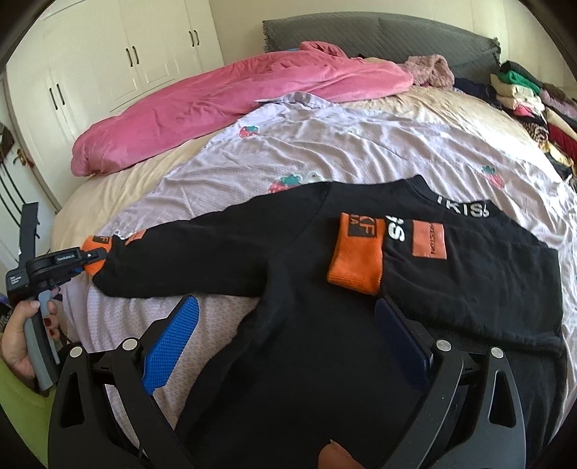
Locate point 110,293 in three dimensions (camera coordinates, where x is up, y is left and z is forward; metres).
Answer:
(-0.075, 0.232, 0.216)

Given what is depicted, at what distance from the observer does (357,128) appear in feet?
1.322

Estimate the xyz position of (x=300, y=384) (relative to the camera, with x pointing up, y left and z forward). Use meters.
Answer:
(-0.107, -0.010, 0.135)

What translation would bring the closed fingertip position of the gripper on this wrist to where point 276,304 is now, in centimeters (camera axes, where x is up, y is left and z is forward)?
(-1.8, 1.0, 4.5)

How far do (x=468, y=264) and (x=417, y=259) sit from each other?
65 millimetres

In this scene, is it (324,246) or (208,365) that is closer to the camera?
(208,365)

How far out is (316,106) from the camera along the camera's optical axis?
611 mm

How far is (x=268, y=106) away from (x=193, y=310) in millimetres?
654

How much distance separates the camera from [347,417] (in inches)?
4.44

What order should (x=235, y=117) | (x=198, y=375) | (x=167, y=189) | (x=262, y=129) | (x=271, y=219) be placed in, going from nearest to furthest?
(x=198, y=375) → (x=271, y=219) → (x=167, y=189) → (x=262, y=129) → (x=235, y=117)

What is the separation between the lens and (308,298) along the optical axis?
18.7 cm

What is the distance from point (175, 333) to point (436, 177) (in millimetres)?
381

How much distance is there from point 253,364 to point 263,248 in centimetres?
11.1

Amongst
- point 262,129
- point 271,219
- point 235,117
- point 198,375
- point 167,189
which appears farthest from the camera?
point 235,117

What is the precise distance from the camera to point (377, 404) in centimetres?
11.5

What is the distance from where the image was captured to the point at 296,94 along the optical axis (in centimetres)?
60.1

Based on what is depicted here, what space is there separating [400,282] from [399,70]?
3.717 ft

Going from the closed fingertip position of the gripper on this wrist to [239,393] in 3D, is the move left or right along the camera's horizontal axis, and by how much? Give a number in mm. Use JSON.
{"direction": "left", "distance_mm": 36}

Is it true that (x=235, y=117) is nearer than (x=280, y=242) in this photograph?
No

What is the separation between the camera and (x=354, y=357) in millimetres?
146

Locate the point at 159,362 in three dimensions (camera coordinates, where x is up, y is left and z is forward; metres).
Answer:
(-0.049, 0.050, 0.066)

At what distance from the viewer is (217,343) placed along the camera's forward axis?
0.170 m

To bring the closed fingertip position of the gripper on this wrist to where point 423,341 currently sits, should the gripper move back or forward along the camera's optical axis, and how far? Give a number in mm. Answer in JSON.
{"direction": "back", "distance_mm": 62}

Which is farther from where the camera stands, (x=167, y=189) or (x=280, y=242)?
(x=167, y=189)

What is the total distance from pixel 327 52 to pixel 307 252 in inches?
56.41

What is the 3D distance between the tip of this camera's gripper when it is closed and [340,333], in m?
0.067

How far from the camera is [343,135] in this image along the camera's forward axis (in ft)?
1.267
